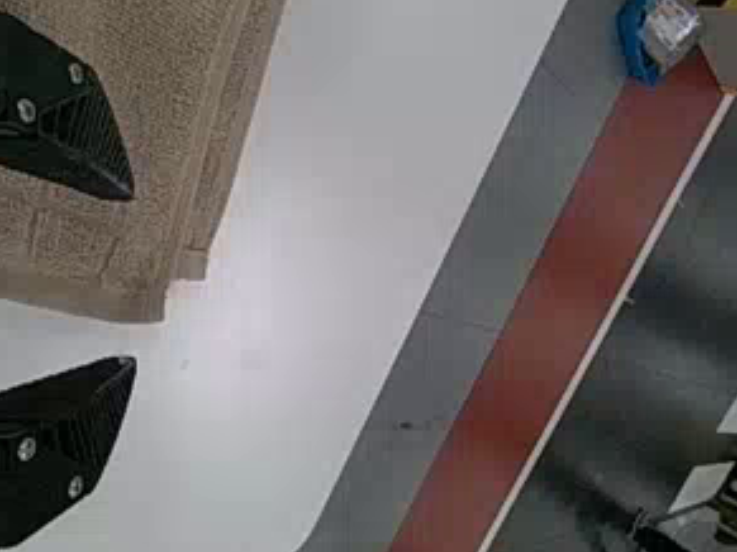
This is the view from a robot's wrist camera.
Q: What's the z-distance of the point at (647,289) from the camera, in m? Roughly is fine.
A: 2.95 metres.
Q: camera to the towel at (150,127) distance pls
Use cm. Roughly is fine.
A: Roughly 22 centimetres.
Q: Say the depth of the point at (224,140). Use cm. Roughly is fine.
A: Close to 24 centimetres.
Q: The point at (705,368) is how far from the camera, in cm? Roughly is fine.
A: Around 437 centimetres.
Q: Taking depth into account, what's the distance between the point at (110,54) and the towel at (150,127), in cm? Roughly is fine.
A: I get 3 centimetres.
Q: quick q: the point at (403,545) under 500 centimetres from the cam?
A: yes
